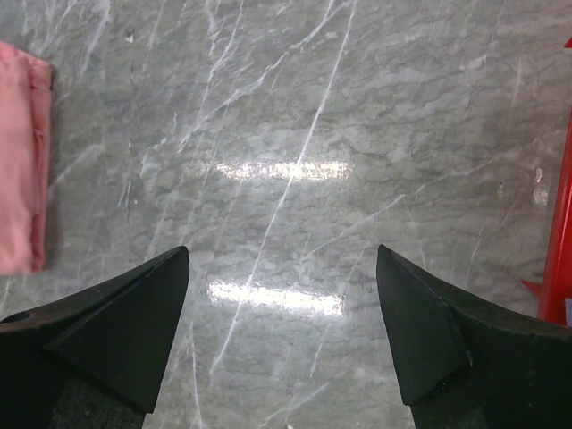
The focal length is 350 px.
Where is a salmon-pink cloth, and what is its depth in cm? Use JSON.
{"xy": [24, 75], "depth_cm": 35.3}
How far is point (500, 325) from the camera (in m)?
0.07
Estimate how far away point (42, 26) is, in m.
0.38
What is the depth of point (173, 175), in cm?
32.1
